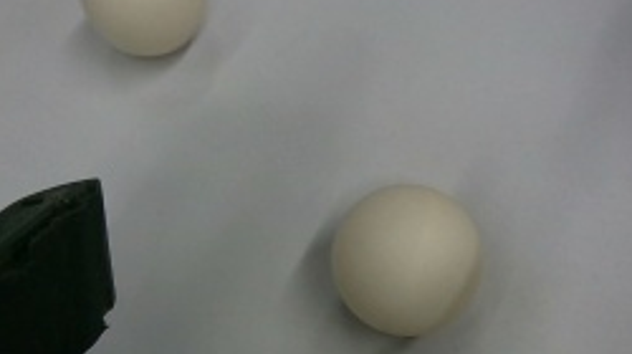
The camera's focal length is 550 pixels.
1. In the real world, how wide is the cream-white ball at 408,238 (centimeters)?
Probably around 3.7 cm.
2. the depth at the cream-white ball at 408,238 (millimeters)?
Looks like 131 mm.
